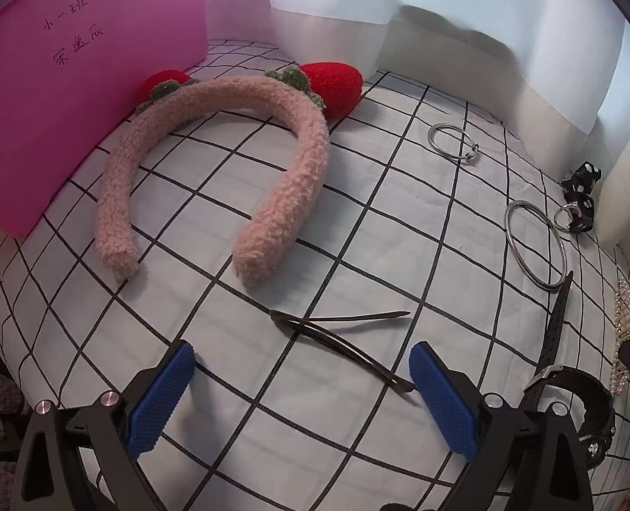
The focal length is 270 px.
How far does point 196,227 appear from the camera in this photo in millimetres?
140

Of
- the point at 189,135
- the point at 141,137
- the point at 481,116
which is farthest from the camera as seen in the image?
the point at 481,116

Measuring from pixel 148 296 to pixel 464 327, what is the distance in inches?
6.48

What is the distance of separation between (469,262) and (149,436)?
171 millimetres

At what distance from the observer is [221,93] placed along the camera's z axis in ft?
0.545

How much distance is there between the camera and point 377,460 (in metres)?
0.092

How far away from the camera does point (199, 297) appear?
12.2cm

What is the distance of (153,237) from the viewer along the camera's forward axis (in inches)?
5.34

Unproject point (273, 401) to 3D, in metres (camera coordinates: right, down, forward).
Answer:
(-0.017, 0.062, 0.103)

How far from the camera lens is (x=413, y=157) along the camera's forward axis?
17.5 cm

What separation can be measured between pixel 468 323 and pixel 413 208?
0.073 m

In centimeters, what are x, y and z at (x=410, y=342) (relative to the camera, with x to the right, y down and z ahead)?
(4.5, 4.0, 11.8)

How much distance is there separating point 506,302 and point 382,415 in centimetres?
9.7

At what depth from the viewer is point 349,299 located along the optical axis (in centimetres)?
12.6

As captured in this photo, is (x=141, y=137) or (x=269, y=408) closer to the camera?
(x=269, y=408)

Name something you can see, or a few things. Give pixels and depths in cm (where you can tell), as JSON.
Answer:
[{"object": "checked cloth", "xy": [346, 246], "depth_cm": 13.9}, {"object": "pink box", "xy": [59, 104]}, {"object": "curtain", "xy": [457, 38]}]

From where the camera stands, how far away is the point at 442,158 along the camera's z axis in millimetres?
178

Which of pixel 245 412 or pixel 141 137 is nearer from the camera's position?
pixel 245 412
